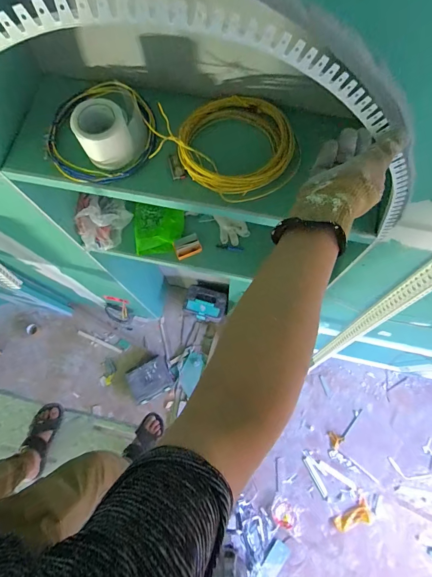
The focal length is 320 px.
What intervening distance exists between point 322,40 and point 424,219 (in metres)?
0.399

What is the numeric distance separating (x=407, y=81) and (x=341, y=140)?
0.090m

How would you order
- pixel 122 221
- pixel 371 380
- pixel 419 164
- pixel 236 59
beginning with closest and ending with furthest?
1. pixel 419 164
2. pixel 236 59
3. pixel 122 221
4. pixel 371 380

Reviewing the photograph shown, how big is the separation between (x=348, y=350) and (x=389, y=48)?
2106 millimetres

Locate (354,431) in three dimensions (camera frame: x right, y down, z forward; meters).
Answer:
(1.033, 1.065, 2.358)

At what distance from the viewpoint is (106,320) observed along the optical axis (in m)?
2.562

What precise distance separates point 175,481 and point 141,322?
2.435 meters

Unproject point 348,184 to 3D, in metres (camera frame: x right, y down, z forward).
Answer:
(0.150, -0.117, 0.355)

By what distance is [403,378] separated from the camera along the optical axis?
2452mm

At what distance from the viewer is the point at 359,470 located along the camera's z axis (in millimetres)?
2273

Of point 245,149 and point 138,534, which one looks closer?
point 138,534

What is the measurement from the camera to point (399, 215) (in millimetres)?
590

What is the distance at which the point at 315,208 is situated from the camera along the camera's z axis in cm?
35.0

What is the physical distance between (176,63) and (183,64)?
0.062 ft

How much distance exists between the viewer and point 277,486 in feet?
7.301

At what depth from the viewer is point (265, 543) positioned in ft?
6.949

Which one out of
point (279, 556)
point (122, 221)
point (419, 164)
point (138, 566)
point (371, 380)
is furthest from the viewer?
point (371, 380)

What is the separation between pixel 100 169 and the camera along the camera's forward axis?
73.4cm

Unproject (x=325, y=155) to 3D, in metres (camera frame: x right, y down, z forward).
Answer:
(0.152, -0.184, 0.437)

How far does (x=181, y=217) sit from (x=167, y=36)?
1.850 ft

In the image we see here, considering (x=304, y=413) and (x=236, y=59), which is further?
(x=304, y=413)

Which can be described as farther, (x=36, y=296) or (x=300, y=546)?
(x=36, y=296)

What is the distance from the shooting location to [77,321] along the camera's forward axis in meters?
2.581
